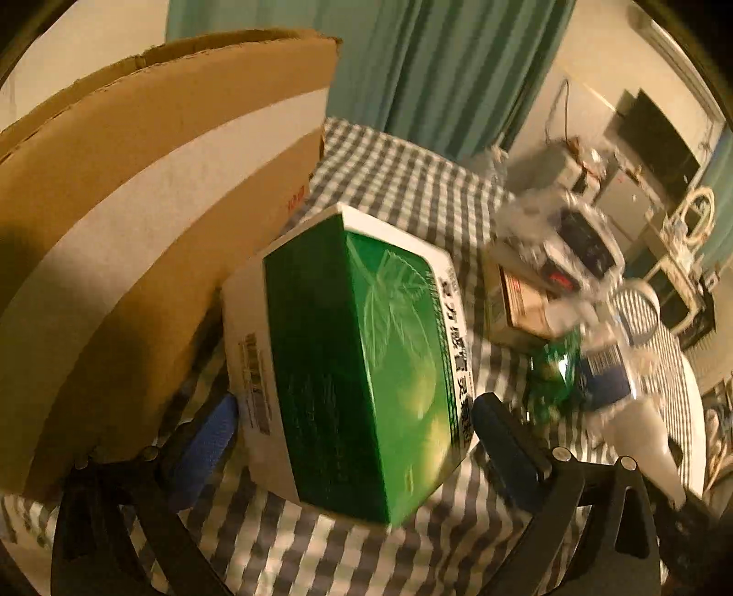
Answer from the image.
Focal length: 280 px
Find which of the spot at pixel 317,349 and the spot at pixel 391,190 lies farther from the camera.
spot at pixel 391,190

How far does the camera sit from the spot at pixel 449,481, in cm? Just the number.
14.1

Of the two, the spot at pixel 470,202 and the spot at pixel 440,93, which one is farther back?
spot at pixel 440,93

How far into the scene is the spot at pixel 332,349, counting from the camera, in cm? Just the number.
7.4

Depth estimate for the spot at pixel 427,536, please. I need it in cm. Just the number.
11.9

